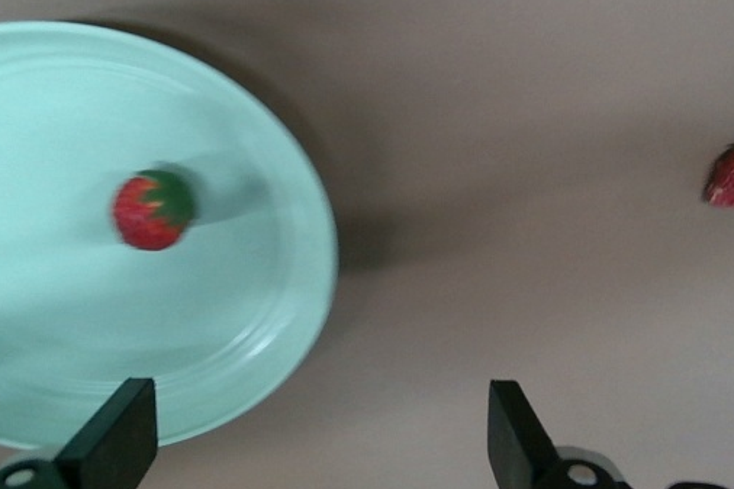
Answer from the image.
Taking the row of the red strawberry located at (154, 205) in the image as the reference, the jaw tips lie below it.
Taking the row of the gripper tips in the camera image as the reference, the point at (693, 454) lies below it.
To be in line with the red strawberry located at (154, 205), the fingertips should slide 6.8cm left.
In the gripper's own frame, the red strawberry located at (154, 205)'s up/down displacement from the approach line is 4.8cm up.
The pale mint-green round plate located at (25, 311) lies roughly 16.4cm from the fingertips.
